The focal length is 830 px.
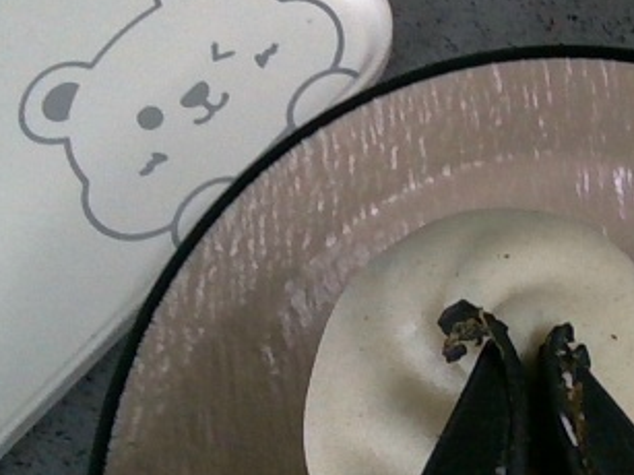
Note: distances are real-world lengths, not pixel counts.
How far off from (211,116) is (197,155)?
0.053 feet

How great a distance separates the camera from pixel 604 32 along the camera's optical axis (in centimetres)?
26.9

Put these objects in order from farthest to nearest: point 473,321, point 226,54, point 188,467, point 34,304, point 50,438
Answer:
point 226,54 > point 34,304 > point 50,438 > point 188,467 > point 473,321

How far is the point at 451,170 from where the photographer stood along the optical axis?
219 mm

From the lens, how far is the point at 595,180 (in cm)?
20.9

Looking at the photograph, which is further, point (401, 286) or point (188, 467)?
point (188, 467)

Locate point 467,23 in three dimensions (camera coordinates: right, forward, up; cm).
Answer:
(5.4, 28.7, 7.6)

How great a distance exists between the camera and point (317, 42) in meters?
0.301

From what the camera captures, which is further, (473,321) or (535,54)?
(535,54)

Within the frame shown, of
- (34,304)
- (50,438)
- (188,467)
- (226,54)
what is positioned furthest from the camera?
(226,54)

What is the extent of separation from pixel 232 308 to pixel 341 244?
0.033 m

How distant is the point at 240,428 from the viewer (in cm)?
21.0

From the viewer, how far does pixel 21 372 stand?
0.277 metres

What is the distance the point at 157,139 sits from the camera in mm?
304

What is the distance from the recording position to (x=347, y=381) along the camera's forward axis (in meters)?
0.113

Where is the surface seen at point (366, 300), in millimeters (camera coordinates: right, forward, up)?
(7, 114, -9)

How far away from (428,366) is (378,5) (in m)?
0.207

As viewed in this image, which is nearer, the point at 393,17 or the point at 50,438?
the point at 50,438

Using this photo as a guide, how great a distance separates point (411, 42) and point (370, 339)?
7.86 inches

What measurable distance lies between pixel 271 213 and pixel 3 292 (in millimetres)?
120

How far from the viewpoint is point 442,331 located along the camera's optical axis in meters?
0.104

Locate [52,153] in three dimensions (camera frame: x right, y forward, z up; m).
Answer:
(-0.095, 0.314, 0.031)

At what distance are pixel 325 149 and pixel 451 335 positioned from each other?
125 millimetres
